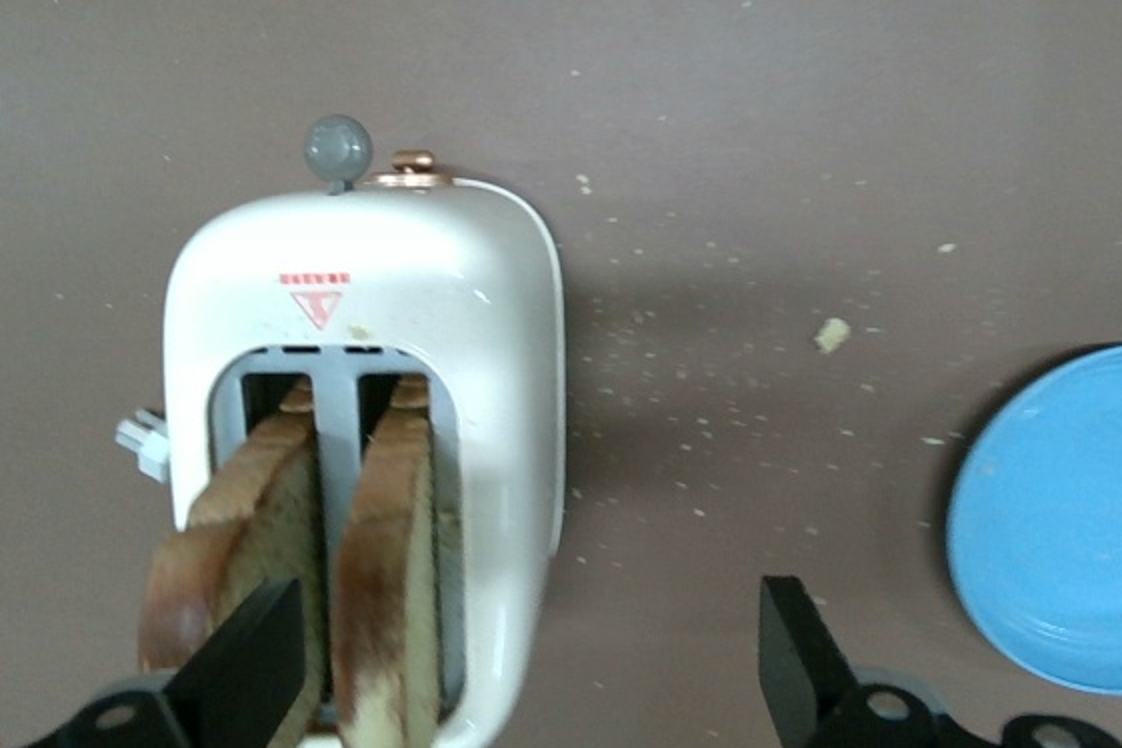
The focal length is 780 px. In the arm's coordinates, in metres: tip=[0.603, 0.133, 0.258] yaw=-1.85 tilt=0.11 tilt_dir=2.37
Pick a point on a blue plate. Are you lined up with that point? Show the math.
Blue plate: pixel (1085, 493)
Spot straight below the gripper: (588, 325)
Gap right in the image ~ 0.271 m
Gap up in the image ~ -0.097 m
Image right, in the arm's axes = (cos(yaw), sin(yaw)) = (cos(-1.85), sin(-1.85)) = (-0.276, -0.961)
Image up, in the arm's axes = (-sin(yaw), cos(yaw)) = (0.961, -0.276)
Move = gap right * image right + gap up * image up = 0.271 * (-0.276, -0.961) + (-0.097) * (0.961, -0.276) = (-0.168, -0.234) m
New position = tip + move = (0.603, 0.133) + (-0.168, -0.234) = (0.435, -0.101) m
Distance to move = sqrt((-0.168)**2 + (-0.234)**2) = 0.288 m
Lined up (within 0.02 m)? 0.288 >= 0.02, so no
